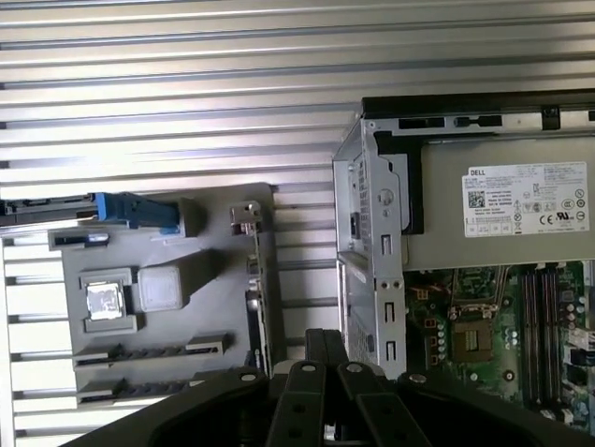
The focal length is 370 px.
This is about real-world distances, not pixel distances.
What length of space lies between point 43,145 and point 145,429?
0.393m

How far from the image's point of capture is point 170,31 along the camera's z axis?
0.375 m

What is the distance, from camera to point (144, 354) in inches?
14.14

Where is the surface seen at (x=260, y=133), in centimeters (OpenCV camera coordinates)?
(-3.8, -9.1, 37.6)

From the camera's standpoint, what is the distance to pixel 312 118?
1.232ft

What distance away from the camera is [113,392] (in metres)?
0.352

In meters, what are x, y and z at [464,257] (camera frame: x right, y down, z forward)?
(0.101, 0.020, 0.224)

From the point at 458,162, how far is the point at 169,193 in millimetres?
270

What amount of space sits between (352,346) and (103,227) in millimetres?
207

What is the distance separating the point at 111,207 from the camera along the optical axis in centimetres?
21.7

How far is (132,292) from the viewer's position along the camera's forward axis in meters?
0.371

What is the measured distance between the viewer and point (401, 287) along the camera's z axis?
0.208 meters

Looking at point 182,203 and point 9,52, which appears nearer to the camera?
point 182,203

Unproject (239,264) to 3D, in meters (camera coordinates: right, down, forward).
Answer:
(-0.058, 0.041, 0.369)

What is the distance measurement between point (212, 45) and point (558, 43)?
0.350 metres

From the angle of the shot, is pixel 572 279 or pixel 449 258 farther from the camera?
pixel 572 279

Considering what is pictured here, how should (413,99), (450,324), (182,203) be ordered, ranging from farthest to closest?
(450,324), (182,203), (413,99)

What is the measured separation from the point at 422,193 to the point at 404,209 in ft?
0.074

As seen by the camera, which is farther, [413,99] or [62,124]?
[62,124]

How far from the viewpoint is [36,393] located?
1.239 ft

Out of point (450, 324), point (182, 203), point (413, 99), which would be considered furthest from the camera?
point (450, 324)

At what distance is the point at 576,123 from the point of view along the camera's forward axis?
0.215 meters

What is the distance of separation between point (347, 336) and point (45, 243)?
0.318m
